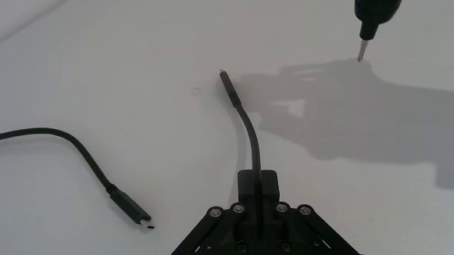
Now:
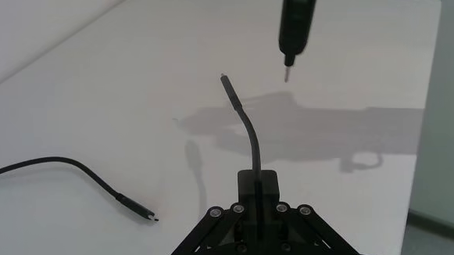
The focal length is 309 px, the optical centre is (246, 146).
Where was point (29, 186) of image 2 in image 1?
[12, 159]
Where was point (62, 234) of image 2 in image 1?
[36, 229]
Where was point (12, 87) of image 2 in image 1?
[23, 36]
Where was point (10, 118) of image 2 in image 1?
[13, 73]
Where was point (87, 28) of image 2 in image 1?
out of view
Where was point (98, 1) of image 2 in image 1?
out of view
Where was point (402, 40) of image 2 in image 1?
out of view
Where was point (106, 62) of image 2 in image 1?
[132, 12]
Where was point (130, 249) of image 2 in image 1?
out of view
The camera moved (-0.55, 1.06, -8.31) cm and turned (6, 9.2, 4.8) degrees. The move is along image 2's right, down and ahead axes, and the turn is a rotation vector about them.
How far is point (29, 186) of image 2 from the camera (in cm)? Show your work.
In image 1: (12, 159)
Lens distortion: small
With the camera's turn undone = (12, 159) rotated by (-6, -9.2, -4.8) degrees = (-78, 222)
Shift in x = -78 - 29 = -107 px
Pixels from centre = -78 - 246 = -324 px
Depth = (focal length * move right - pixels from centre * move ahead) / shift = (309 * (-0.55) - (-324) * (-8.31)) / (-107) = (-169.95 - 2692.44) / (-107) = -2862.39 / (-107) = 26.8 cm
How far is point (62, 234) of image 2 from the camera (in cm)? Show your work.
In image 1: (36, 229)
Lens distortion: small
With the camera's turn undone = (36, 229) rotated by (-6, -9.2, -4.8) degrees = (-46, 303)
Shift in x = -46 - 62 = -108 px
Pixels from centre = -46 - 246 = -292 px
Depth = (focal length * move right - pixels from centre * move ahead) / shift = (309 * (-0.55) - (-292) * (-8.31)) / (-108) = (-169.95 - 2426.52) / (-108) = -2596.47 / (-108) = 24.0 cm
